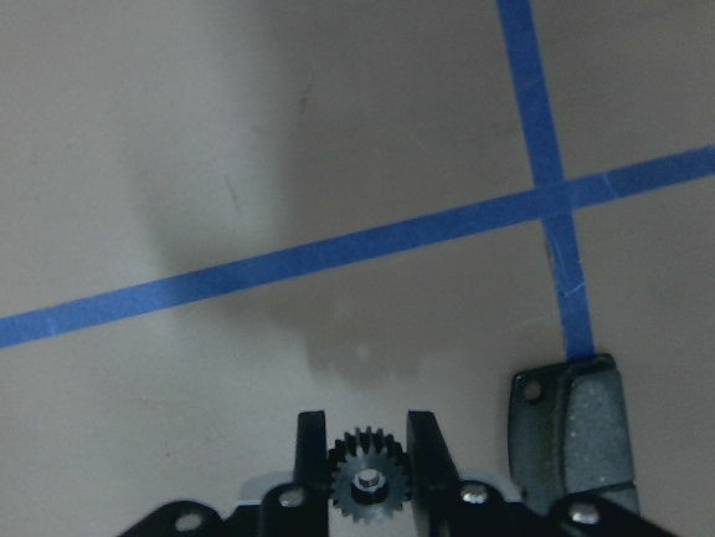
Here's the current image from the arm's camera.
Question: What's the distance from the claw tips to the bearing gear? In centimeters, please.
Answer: Around 1 centimetre, I'd say.

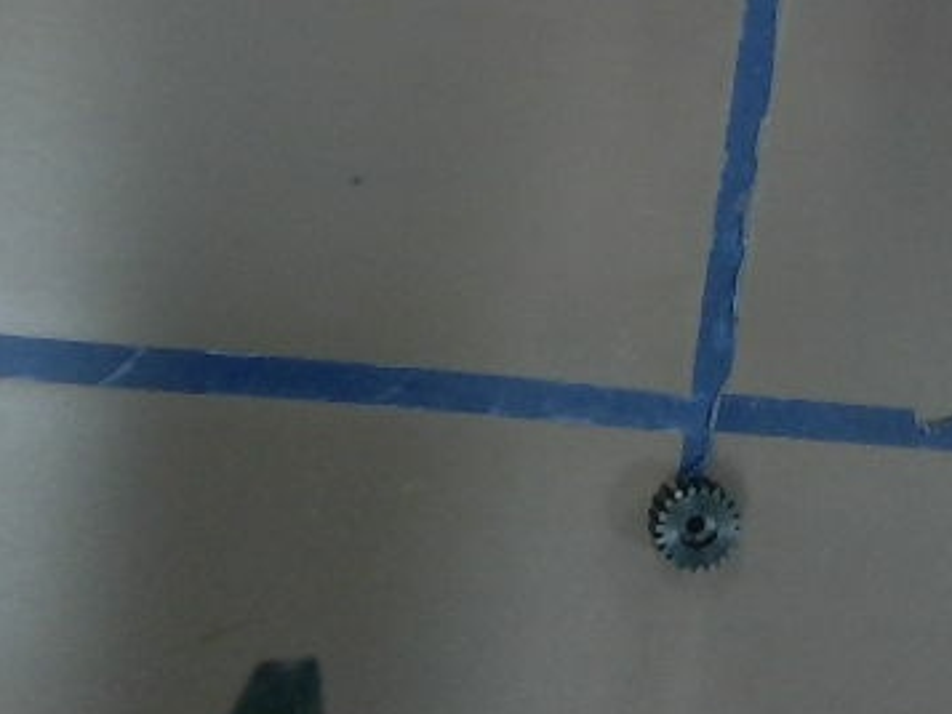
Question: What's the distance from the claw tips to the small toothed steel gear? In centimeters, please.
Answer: Around 15 centimetres, I'd say.

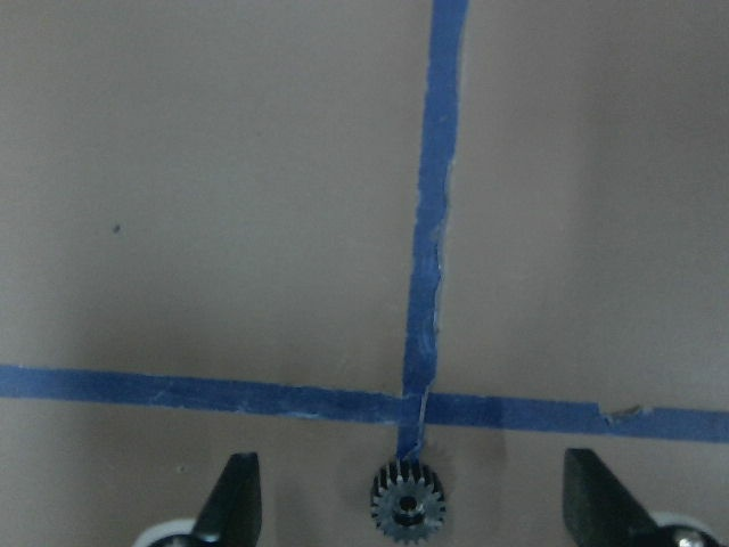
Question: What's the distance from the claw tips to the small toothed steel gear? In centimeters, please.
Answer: Around 1 centimetre, I'd say.

